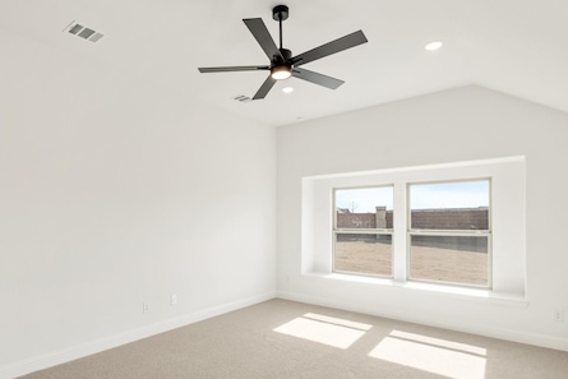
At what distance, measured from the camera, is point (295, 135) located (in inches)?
244

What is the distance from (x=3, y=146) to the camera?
2799 mm

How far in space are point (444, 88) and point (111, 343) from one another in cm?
507

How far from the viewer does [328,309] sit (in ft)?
18.0

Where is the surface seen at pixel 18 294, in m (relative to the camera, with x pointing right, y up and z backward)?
(-2.41, -0.95, -2.79)

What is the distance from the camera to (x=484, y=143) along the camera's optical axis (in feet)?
15.3

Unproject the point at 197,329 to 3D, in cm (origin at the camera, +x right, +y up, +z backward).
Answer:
(-112, -180, -422)

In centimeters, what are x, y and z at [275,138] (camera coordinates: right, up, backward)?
(-21, 89, -641)

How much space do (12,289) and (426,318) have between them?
4.87 meters

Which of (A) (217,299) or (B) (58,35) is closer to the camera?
(B) (58,35)

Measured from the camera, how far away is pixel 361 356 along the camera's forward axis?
11.9 ft

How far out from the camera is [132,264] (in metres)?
3.80

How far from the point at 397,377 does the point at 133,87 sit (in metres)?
4.08

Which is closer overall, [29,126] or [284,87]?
[29,126]

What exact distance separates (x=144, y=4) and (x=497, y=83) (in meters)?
3.76

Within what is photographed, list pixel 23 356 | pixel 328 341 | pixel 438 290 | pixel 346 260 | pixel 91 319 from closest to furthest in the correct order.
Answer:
pixel 23 356 < pixel 91 319 < pixel 328 341 < pixel 438 290 < pixel 346 260

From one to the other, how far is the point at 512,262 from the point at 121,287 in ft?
15.9

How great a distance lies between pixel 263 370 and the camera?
3164mm

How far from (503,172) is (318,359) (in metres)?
3.44

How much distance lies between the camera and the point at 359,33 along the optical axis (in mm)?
2391

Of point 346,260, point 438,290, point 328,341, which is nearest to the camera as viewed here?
point 328,341

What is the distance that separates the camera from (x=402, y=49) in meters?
3.63

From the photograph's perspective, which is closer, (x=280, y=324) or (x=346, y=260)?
(x=280, y=324)
